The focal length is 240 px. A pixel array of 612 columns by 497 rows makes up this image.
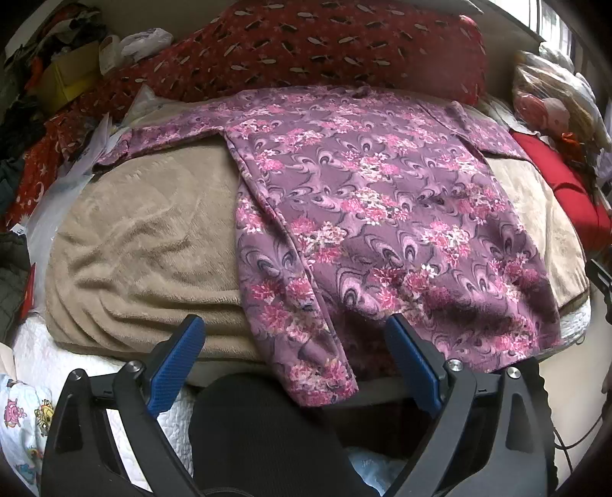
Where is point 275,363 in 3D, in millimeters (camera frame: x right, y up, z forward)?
(-18, -89, 172)

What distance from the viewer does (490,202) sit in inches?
8.02

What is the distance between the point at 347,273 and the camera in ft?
0.63

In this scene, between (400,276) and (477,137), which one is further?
(477,137)

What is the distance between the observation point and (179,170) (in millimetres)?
291

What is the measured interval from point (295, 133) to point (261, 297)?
9.88 inches

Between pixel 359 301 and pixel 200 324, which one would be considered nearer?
pixel 200 324

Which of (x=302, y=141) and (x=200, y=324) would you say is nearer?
(x=200, y=324)

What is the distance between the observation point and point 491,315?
15.9 cm

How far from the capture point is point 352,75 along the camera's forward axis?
1.608 feet

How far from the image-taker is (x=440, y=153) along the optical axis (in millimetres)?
278

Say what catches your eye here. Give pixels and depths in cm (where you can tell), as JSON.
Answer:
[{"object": "tan blanket", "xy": [144, 244], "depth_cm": 22.1}, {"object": "purple floral long-sleeved garment", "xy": [375, 213], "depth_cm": 21.9}, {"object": "dark knee", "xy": [260, 431]}]

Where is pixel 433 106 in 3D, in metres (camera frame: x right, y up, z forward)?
(0.319, 0.340, 0.405)

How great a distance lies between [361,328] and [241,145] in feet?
0.91

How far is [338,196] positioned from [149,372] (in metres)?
0.22

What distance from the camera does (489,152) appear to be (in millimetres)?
298

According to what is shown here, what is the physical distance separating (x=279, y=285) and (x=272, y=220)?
6.4 centimetres

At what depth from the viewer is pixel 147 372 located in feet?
0.20
